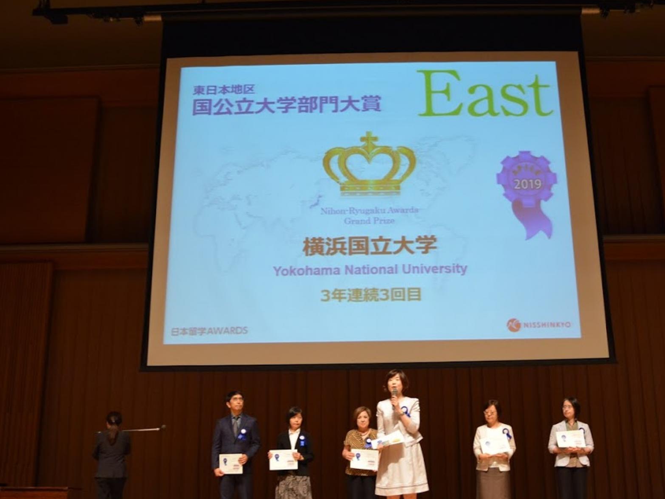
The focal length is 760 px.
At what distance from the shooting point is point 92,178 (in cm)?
970

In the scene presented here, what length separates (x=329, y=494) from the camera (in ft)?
28.2

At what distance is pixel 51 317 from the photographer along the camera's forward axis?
9350 millimetres

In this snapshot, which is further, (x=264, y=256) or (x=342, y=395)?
(x=342, y=395)

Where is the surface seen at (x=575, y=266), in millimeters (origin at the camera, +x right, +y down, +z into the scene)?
(2088, 144, 6389)

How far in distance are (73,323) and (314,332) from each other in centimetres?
427

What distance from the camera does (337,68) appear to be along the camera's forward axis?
23.6ft

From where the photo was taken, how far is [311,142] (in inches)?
272

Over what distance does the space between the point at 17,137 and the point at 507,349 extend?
6.88 m

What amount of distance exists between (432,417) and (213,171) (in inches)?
153

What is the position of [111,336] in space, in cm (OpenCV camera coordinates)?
(-264, 105, 922)

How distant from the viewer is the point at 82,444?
894 cm

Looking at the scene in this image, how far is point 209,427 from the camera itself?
8.84m

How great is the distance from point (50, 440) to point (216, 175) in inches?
166

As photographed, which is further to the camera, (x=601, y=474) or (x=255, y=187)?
(x=601, y=474)

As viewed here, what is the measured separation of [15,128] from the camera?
388 inches

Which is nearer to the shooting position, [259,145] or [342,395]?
[259,145]

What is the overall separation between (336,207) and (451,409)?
3.34 metres

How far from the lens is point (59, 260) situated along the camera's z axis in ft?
30.7

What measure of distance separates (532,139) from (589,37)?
3324mm

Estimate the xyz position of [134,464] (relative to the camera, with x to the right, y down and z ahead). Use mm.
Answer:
(-2283, 2490, 8846)
